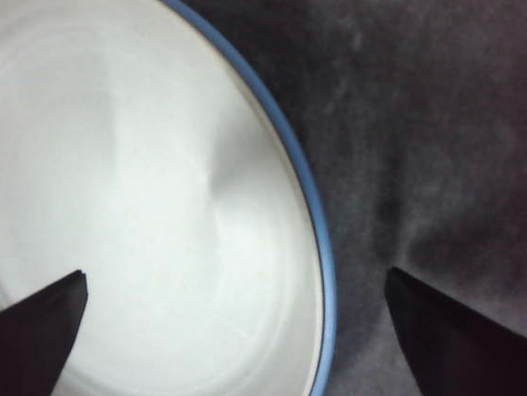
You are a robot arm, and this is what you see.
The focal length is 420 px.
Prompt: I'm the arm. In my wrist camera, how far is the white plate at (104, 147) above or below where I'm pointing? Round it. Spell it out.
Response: One inch up.

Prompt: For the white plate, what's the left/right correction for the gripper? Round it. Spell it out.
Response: Two inches left.

